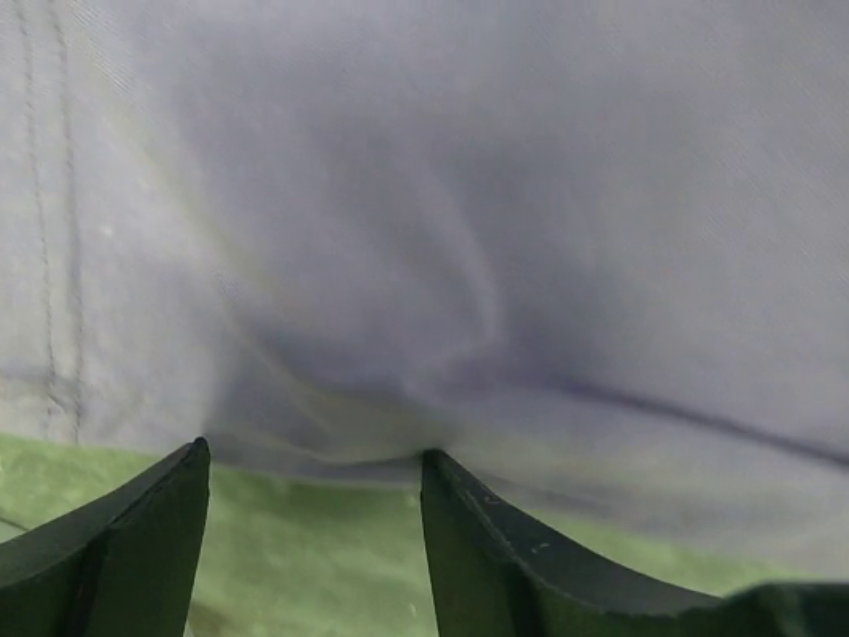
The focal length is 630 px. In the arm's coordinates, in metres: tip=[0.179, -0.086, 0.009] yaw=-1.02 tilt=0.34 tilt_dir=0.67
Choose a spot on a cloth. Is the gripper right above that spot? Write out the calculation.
Cloth: pixel (526, 238)
Where the gripper would land: (315, 445)
Error right in the picture ≈ 0.042 m
Error up in the picture ≈ 0.054 m
Picture right, in the arm's axes = (cos(yaw), sin(yaw)) = (cos(-1.02), sin(-1.02)) = (0.523, -0.852)
Picture up, in the arm's axes = (-sin(yaw), cos(yaw)) = (0.852, 0.523)
Move = error right · picture right + error up · picture up = 0.042 · (0.523, -0.852) + 0.054 · (0.852, 0.523) = (0.068, -0.008) m
New position = tip + move = (0.179, -0.086) + (0.068, -0.008) = (0.247, -0.094) m
Distance to move = √(0.068² + (-0.008)²) = 0.068 m
Lined up (within 0.02 m)? 0.068 ≥ 0.02, so no
